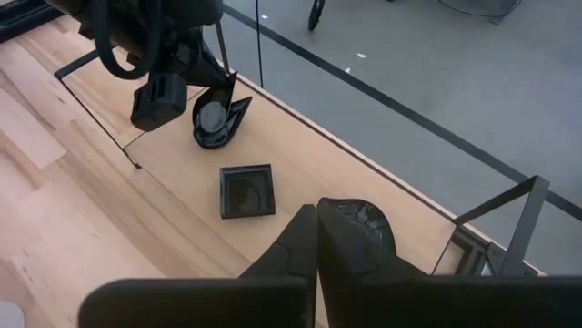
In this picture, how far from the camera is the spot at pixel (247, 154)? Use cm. about 40.3 centimeters
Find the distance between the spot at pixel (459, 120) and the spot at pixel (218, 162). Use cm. about 161.5 centimeters
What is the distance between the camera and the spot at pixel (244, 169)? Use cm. about 36.8 centimeters
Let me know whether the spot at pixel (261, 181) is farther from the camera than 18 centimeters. yes
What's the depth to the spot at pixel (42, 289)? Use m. about 0.348 meters
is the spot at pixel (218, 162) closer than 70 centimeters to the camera yes
